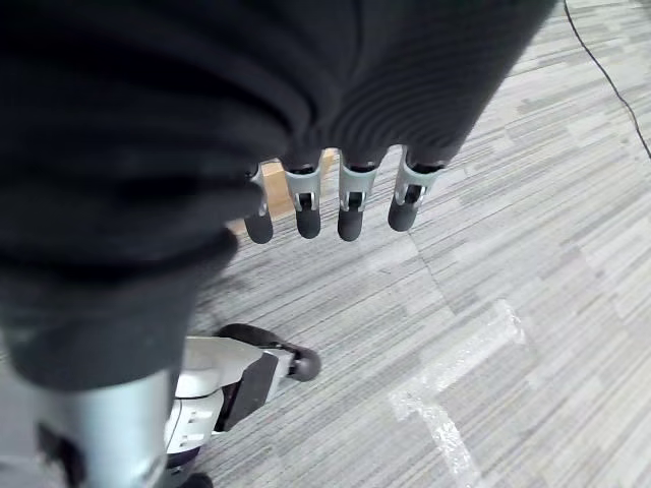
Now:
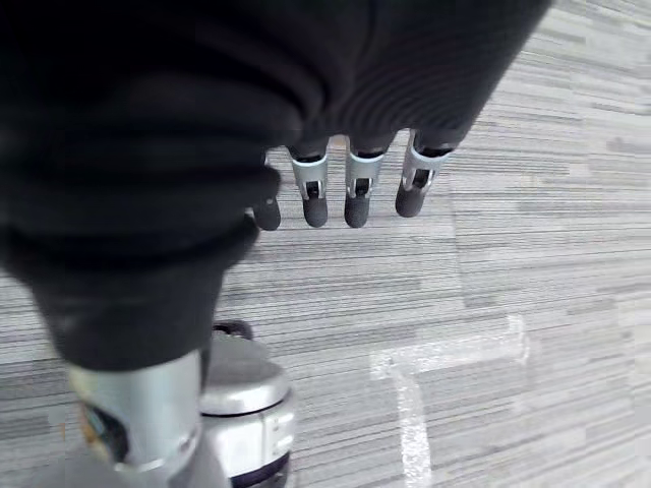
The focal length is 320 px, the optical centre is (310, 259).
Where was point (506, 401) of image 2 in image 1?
[522, 383]
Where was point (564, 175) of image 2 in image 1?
[491, 154]
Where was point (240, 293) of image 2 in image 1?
hidden
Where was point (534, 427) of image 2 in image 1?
[555, 394]
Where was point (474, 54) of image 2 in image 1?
on the gripper
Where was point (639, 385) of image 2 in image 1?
[629, 313]
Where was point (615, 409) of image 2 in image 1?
[617, 344]
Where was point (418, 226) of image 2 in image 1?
[383, 257]
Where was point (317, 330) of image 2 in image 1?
[332, 397]
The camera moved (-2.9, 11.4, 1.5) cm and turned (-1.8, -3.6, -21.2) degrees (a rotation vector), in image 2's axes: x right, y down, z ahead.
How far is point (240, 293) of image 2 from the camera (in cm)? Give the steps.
In image 1: hidden, so can't triangulate
Depth by eye ≈ 55.9 cm
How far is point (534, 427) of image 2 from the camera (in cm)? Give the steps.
In image 1: (555, 394)
Lens distortion: small
Without the rotation = (555, 394) rotated by (1.8, 3.6, 21.2) degrees = (516, 473)
Parallax in y = 473 − 427 = 46 px
Pixels from centre = 473 − 259 = 214 px
Depth = (focal length × move down − pixels from centre × move ahead) ÷ parallax = (320 × 11.4 − 214 × 1.5) ÷ 46 = (3648 − 321) ÷ 46 = 3327 ÷ 46 = 72.3 cm
